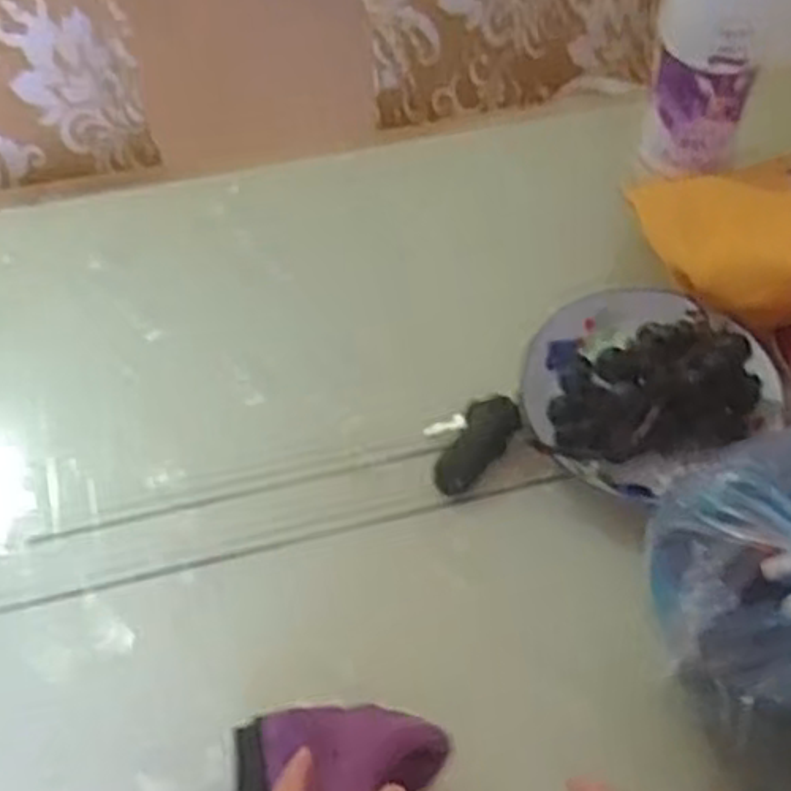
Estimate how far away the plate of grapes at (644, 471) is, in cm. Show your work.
Edges: (519, 393), (784, 393)
Real size ≈ 19.3 cm
Size in pixels = 784 − 519 = 265 px
Focal length ≈ 1050 px
Distance from the camera = focal length × real size ÷ size in pixels = 1050 × 19.3 ÷ 265 = 76.5 cm
